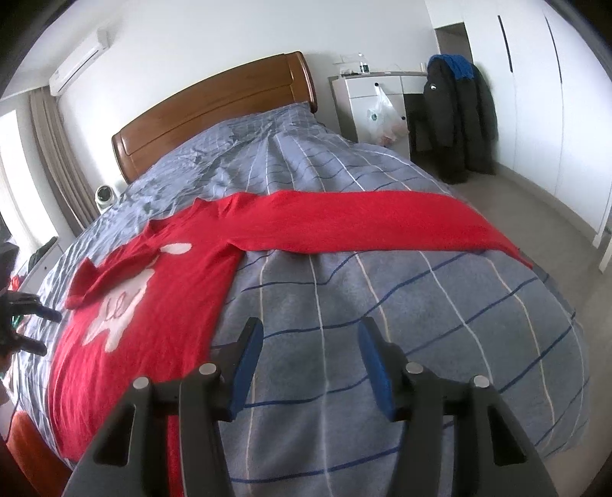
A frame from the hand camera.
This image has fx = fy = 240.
Of the wooden headboard at (x=214, y=110) and the spot at pixel (x=332, y=114), the one in front from the camera's view is the wooden headboard at (x=214, y=110).
The white dresser at (x=371, y=102) appears at a camera distance of 127.3 cm.
The estimated depth of the red long-sleeved sweater at (x=160, y=306) from the camera is 21.9 cm.
